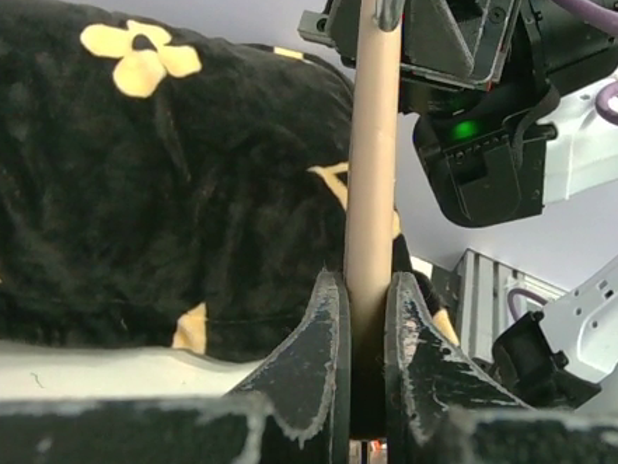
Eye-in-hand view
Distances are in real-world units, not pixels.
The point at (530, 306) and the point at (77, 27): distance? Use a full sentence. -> The vector from the point at (530, 306) to the point at (77, 27) has a length of 61.6 centimetres.
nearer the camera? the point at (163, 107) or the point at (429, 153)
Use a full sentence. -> Between the point at (163, 107) and the point at (429, 153), the lens is nearest to the point at (429, 153).
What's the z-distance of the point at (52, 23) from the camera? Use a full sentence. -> The point at (52, 23) lies at roughly 50.9 centimetres from the camera.
